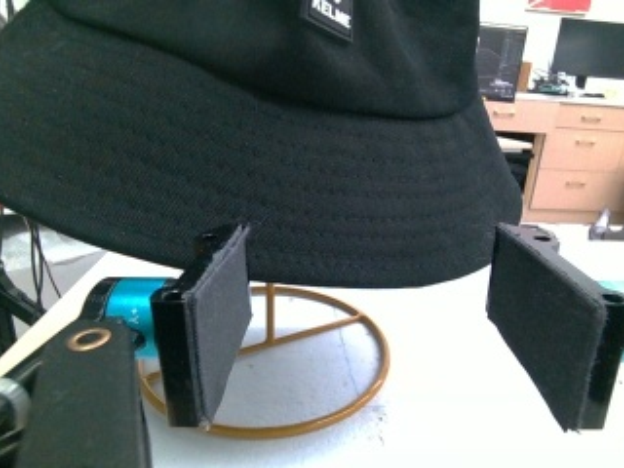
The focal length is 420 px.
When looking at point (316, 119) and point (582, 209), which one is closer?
point (316, 119)

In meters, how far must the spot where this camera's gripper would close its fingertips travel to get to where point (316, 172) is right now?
0.048

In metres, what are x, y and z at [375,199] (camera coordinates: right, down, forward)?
(0.023, -0.013, 0.155)

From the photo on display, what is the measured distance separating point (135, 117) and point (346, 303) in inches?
9.01

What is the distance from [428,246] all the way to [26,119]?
0.472 feet

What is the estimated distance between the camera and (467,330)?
0.313 metres

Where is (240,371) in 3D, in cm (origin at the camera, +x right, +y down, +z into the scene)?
(-4.3, 8.3, 25.8)

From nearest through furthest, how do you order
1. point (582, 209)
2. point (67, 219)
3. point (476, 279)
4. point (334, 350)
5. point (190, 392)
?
point (190, 392)
point (67, 219)
point (334, 350)
point (476, 279)
point (582, 209)

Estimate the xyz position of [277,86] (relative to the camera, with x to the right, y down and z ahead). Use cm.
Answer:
(-1.2, -5.2, 15.0)

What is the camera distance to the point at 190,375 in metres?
0.073

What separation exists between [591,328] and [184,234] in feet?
0.328

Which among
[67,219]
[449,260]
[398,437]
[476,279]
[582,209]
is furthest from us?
[582,209]

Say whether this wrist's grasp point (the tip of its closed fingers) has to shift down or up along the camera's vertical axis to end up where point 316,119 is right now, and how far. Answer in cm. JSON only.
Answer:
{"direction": "up", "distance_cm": 4.9}

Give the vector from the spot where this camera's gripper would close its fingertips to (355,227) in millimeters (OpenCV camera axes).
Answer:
(1, -10, 34)

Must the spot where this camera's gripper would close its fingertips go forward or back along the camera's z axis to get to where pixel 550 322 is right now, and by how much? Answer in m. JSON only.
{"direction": "back", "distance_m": 0.034}

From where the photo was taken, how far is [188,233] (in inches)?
5.02

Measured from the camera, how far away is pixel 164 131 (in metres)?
0.140

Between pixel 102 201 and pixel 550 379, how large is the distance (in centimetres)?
12.6

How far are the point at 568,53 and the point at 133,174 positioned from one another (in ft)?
11.266

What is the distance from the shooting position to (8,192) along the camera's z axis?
12.8 centimetres

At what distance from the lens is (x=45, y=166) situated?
0.132 meters

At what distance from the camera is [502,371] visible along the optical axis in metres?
0.265

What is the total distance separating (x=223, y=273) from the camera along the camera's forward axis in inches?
3.32

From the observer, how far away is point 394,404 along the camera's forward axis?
0.769ft

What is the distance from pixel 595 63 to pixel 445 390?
3419 millimetres

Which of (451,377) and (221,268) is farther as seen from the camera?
(451,377)

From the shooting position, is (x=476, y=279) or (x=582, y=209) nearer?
(x=476, y=279)
